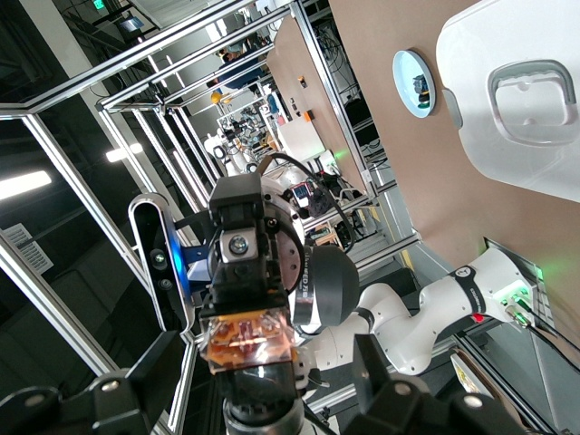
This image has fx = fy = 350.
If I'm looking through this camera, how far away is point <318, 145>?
304.6 centimetres
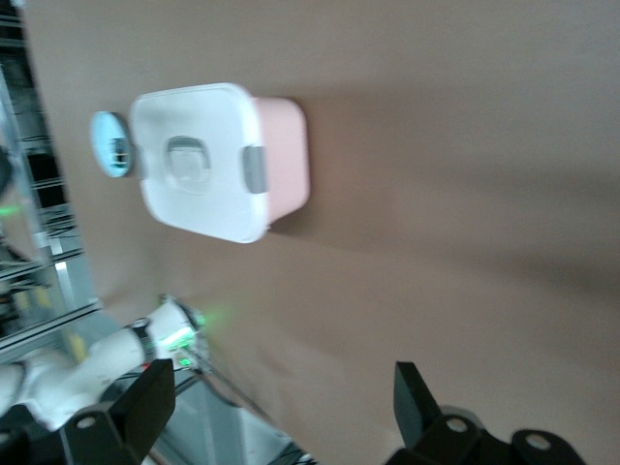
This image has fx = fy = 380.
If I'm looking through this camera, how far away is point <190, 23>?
74.5 centimetres
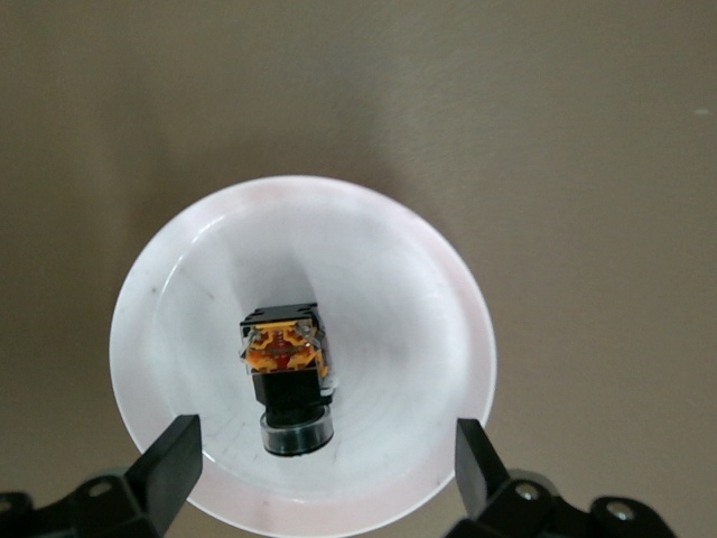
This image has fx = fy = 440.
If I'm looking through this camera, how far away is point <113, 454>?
24.2 centimetres
